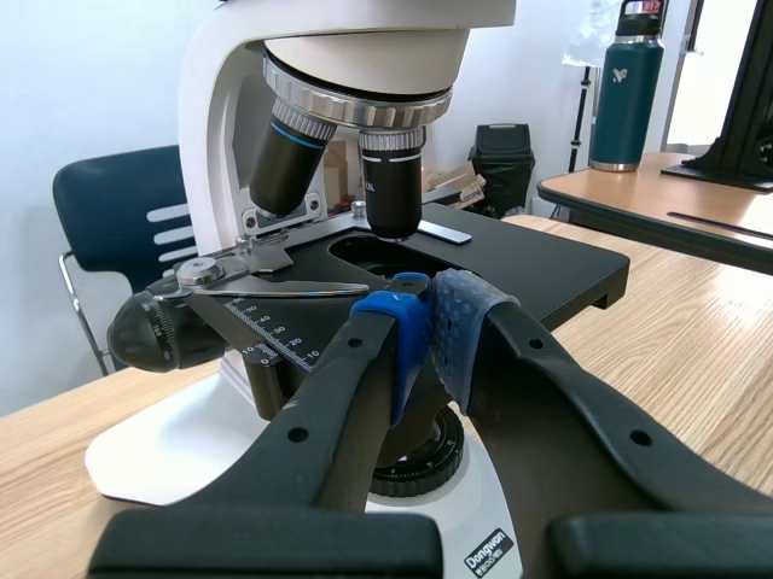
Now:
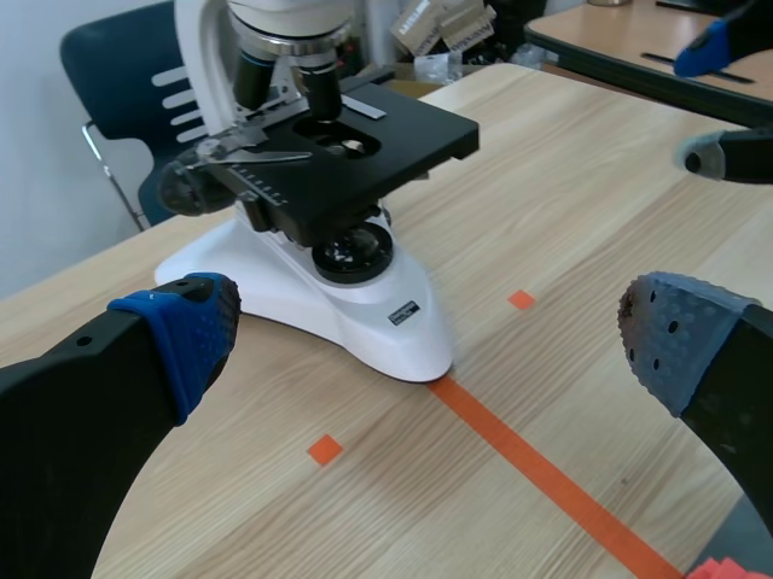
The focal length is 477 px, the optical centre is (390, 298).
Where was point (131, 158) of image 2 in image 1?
[106, 293]
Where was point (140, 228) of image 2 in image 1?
[103, 371]
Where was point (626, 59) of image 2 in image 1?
[654, 217]
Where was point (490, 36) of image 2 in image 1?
[481, 200]
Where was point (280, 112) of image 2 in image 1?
[310, 231]
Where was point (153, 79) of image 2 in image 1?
[149, 214]
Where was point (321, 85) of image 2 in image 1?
[397, 179]
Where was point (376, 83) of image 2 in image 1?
[439, 205]
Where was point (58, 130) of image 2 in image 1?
[32, 260]
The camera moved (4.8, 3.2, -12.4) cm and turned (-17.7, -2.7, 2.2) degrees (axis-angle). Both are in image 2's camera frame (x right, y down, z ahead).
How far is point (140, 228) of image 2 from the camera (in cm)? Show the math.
In image 1: (103, 371)
Lens distortion: small
With the camera's turn undone = (103, 371) rotated by (17.7, 2.7, -2.2) degrees = (134, 233)
Shift in x = 134 - 140 = -6 px, too small to triangulate
Depth by eye ≈ 123.8 cm
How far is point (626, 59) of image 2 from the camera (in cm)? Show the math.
In image 1: (654, 217)
Lens distortion: small
With the camera's turn undone = (654, 217) rotated by (17.7, 2.7, -2.2) degrees = (710, 33)
Shift in x = 710 - 626 = 84 px
Pixels from centre = 710 - 390 = 320 px
Depth = (focal length * move right - pixels from centre * move ahead) / shift = (477 * 4.8 - 320 * (-12.4)) / 84 = (2289.6 - (-3968)) / 84 = 6257.6 / 84 = 74.5 cm
